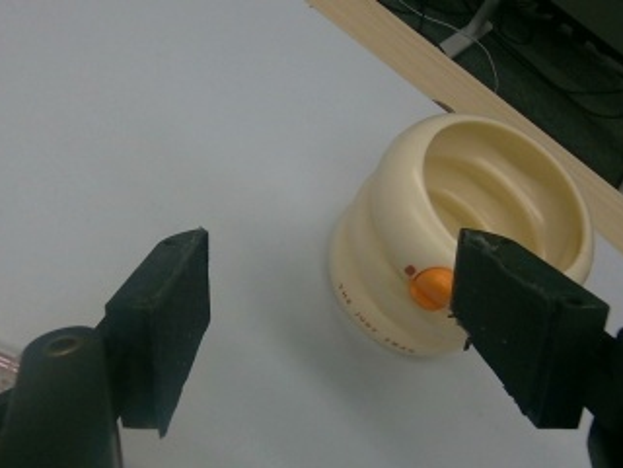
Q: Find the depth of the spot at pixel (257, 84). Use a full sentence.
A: The distance from the camera to the spot at pixel (257, 84) is 30.6 cm.
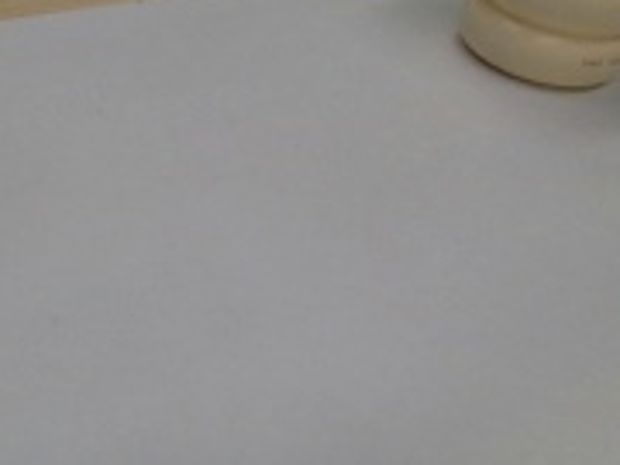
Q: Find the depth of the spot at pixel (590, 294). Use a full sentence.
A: The distance from the camera to the spot at pixel (590, 294) is 31.3 cm.
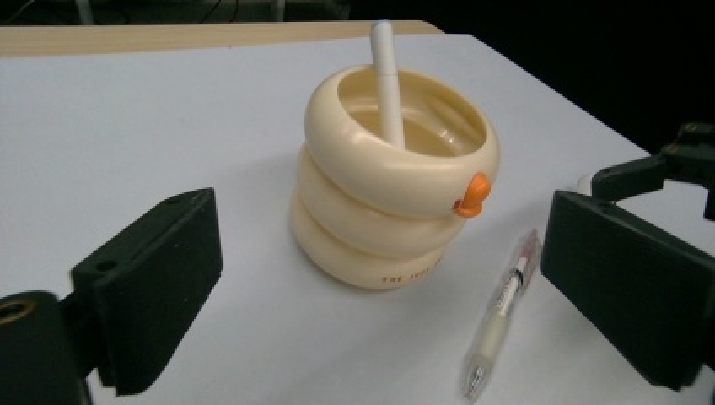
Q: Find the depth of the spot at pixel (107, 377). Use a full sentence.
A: The distance from the camera to the spot at pixel (107, 377) is 6.2 cm.
